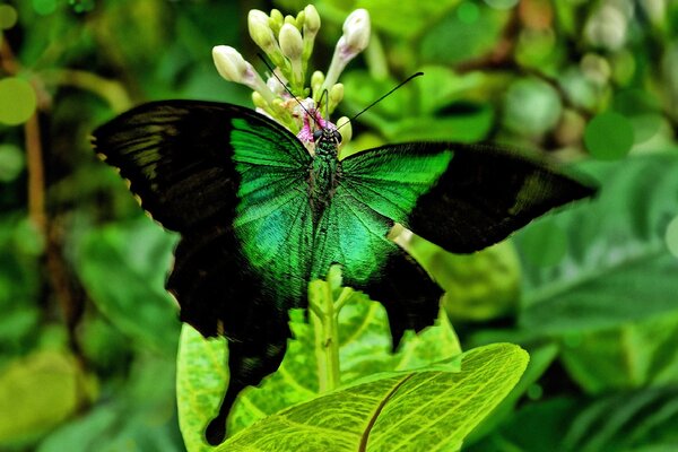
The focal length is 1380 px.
<question>Please compare the surface at <431, 148> and the large green leaf at <300, 365> and say which is nearer to the camera. Reply in plain English.</question>
<answer>The surface at <431, 148> is in front.</answer>
<question>Estimate the distance between the camera and the surface at <357, 235>. Reply in plain English.</question>
<answer>Around 8.5 inches.</answer>
<question>Could you figure out which of the flower cluster at <294, 69> and the surface at <140, 320> is farther away? Reply in plain English.</question>
<answer>The surface at <140, 320>, I'd say.</answer>
<question>How far into the scene is the surface at <122, 151>, counting from the camera? Reply in plain English.</question>
<answer>The surface at <122, 151> sits about 8.3 inches away.</answer>
